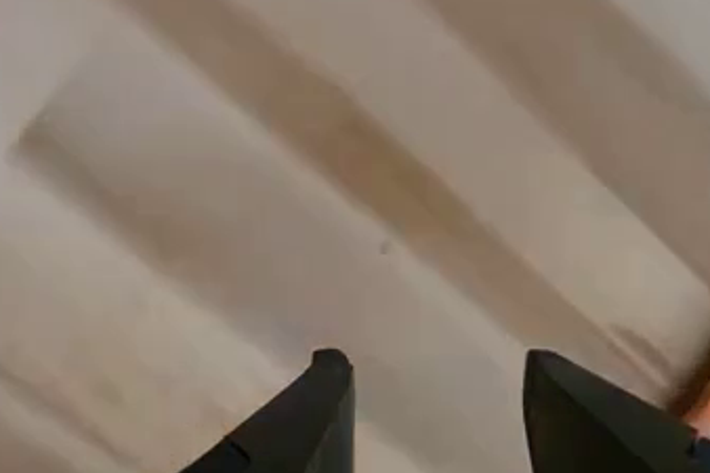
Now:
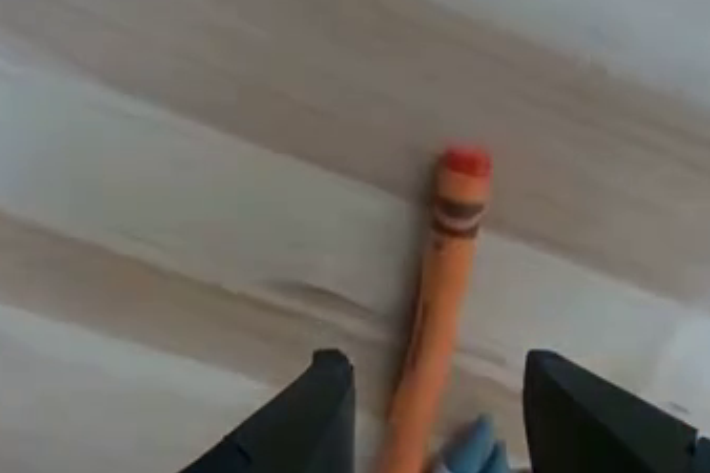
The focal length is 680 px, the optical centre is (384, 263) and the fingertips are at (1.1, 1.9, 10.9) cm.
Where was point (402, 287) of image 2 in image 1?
[696, 360]
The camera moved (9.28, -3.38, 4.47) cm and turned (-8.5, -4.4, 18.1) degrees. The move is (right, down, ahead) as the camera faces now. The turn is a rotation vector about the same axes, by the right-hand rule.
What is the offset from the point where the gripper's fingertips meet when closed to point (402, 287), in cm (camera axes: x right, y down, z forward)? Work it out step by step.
Match in image 1: (696, 360)
Lens distortion: small
With the camera's turn undone = (696, 360) rotated by (8.5, 4.4, -18.1) degrees = (761, 148)
Disparity in x = 761 − 402 = 359 px
Pixels from centre = 761 − 384 = 377 px
Depth = (focal length × move right − pixels from centre × move ahead) / disparity = (680 × 9.28 − 377 × 4.47) / 359 = (6310.4 − 1685.19) / 359 = 4625.21 / 359 = 12.9 cm
Right of the camera = (x − centre x) × depth / focal length = (402 − 384) × 12.9 / 680 = 0.3 cm
Down from the camera = (y − centre y) × depth / focal length = (287 − 263) × 12.9 / 680 = 0.5 cm
Offset = (right, down, depth) − fingertips = (0.3, 0.5, 12.9) − (1.1, 1.9, 10.9) = (-0.8, -1.4, 2.0) cm
Between the fingers? no
